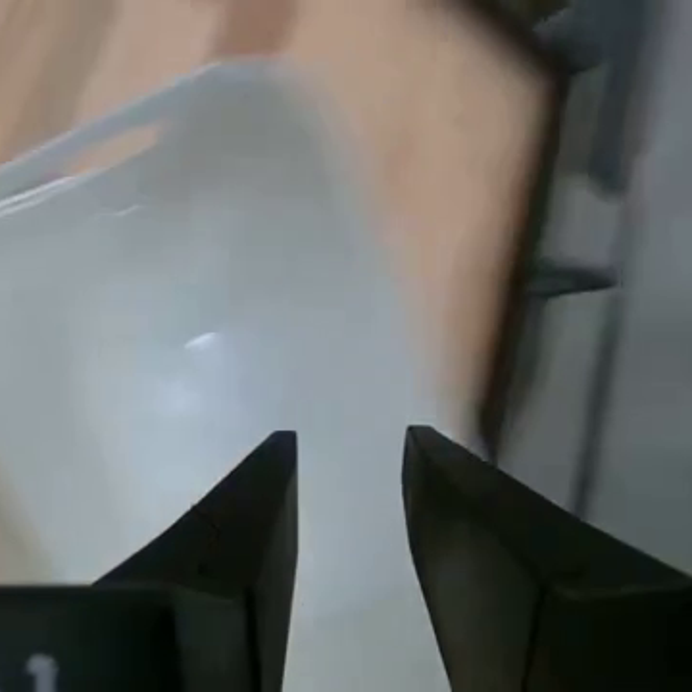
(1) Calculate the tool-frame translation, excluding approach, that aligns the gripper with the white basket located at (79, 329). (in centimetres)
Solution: left: 9.7 cm and down: 2.9 cm
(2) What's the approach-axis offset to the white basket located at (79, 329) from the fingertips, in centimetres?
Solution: 15.3 cm
